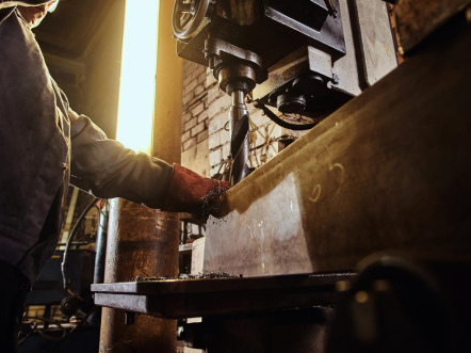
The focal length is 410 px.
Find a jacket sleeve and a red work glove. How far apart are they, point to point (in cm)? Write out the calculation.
Jacket sleeve: pixel (114, 166), depth ≈ 102.5 cm
Red work glove: pixel (193, 193), depth ≈ 104.2 cm
Offset in the image plane ≈ 20.4 cm
Depth offset = 104.2 - 102.5 = 1.7 cm
Straight-line distance = √(offset in the image plane² + depth offset²) = √(20.4² + 1.7²) = 20.5 cm
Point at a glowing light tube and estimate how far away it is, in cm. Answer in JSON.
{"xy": [139, 74], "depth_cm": 152.4}
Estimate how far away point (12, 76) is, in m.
0.770
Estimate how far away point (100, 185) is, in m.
1.027
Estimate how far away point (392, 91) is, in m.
0.540
